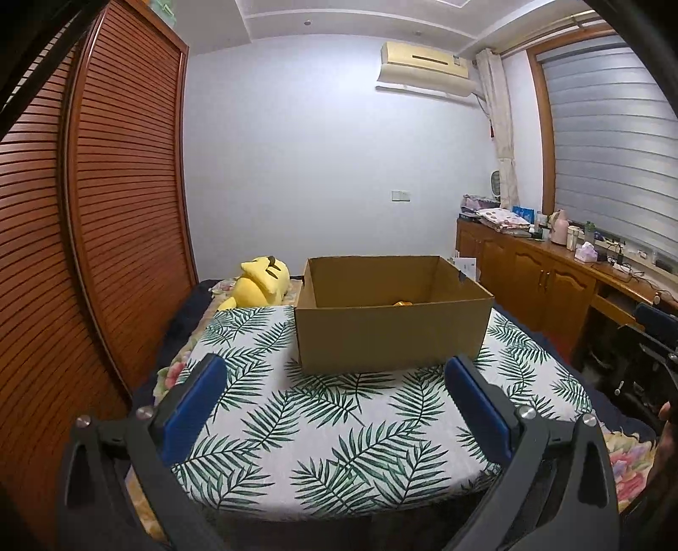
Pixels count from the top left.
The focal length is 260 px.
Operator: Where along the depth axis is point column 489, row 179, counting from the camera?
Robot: 215.4 centimeters.
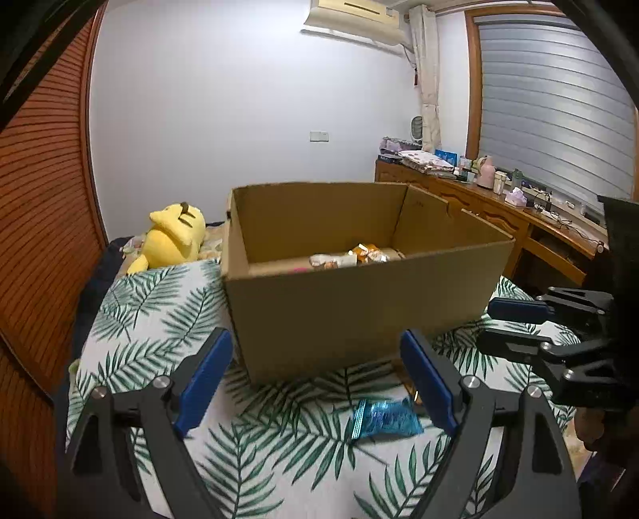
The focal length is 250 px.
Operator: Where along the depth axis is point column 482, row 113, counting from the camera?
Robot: 136.4 centimeters.
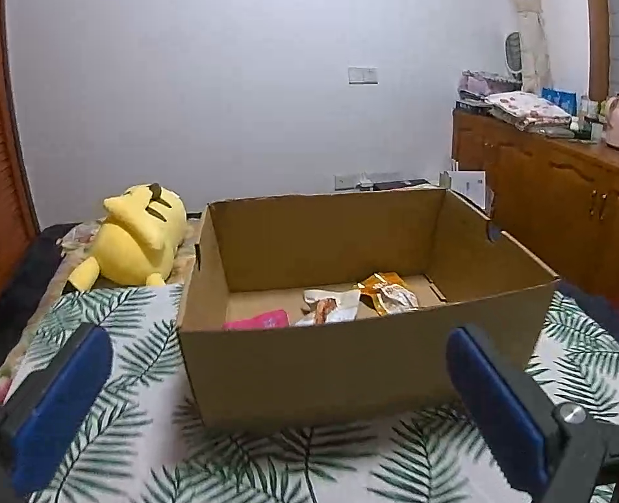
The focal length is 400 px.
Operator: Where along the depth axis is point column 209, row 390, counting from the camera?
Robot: 28.2 centimeters.
